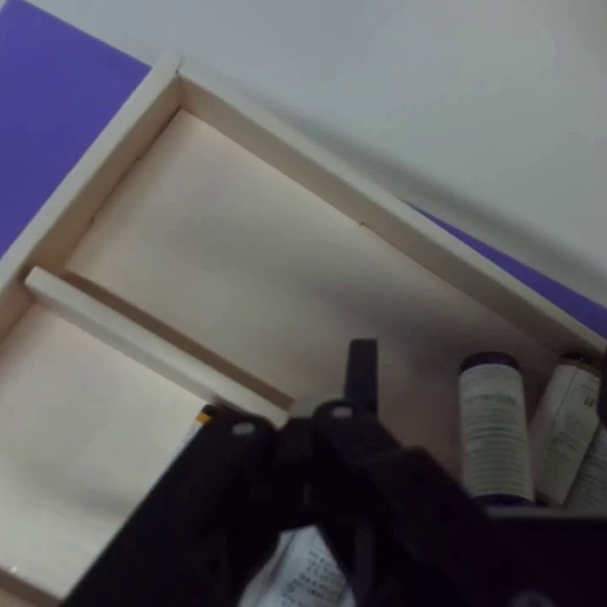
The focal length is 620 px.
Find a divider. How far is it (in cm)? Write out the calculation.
Position in the image: (130, 330)
Edge pixels: (25, 277), (264, 417)
Size in pixels = sqrt((264 - 25)^2 + (417 - 277)^2) = 277 px
True size: about 8.3 cm
Depth = focal length * true size / size in pixels = 620 * 8.3 / 277 = 18.6 cm
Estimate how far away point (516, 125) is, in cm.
28.2
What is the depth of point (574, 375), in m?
0.242
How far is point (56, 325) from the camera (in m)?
0.207
